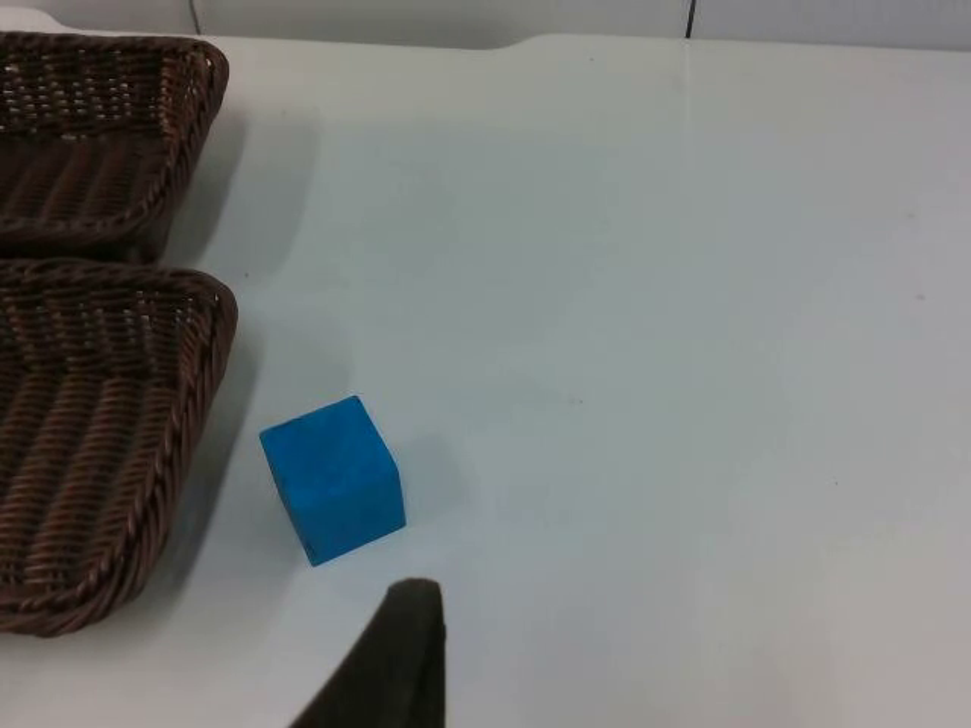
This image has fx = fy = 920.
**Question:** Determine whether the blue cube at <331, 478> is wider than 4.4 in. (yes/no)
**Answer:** no

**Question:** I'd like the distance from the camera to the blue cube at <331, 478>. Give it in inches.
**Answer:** 16.0 in from the camera.

